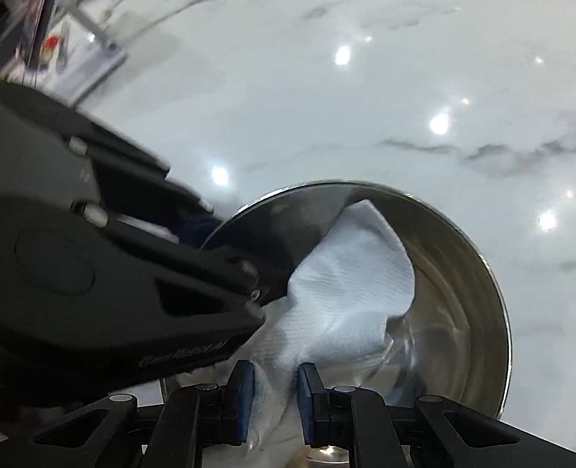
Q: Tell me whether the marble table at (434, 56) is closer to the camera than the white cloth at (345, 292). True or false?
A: False
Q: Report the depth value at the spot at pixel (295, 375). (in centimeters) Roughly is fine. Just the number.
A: 13
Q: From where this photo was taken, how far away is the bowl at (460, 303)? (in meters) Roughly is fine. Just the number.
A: 0.13
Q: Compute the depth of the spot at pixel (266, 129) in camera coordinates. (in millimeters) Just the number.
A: 244
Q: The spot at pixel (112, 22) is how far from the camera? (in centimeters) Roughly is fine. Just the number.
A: 36
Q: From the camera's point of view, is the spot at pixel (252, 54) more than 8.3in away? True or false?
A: True
